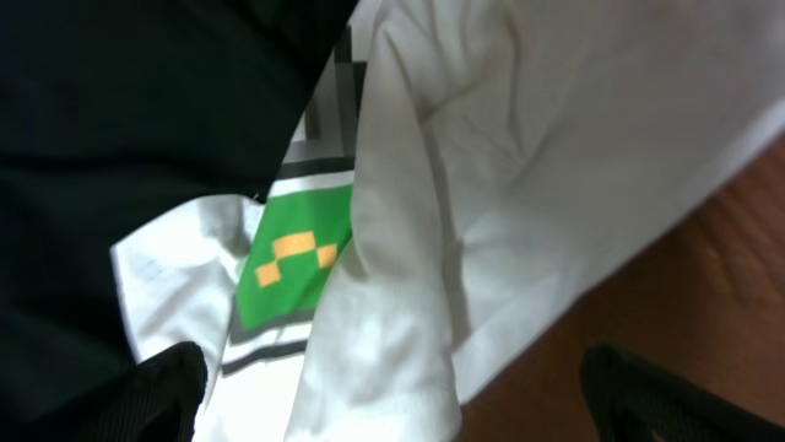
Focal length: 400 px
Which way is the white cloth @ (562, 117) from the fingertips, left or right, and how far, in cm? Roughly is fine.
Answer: 8 cm to the right.
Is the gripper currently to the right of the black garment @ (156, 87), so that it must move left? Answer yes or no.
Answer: Yes.
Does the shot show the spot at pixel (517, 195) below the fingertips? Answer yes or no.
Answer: No.
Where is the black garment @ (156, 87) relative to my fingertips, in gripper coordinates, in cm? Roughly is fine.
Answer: 10 cm to the left; 5 cm up; 10 cm forward.
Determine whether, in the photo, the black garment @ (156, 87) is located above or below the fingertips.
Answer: Above.
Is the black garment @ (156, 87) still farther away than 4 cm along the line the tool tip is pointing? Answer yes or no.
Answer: Yes.
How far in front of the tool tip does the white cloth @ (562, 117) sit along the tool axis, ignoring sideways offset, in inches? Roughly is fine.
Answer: 4 in.
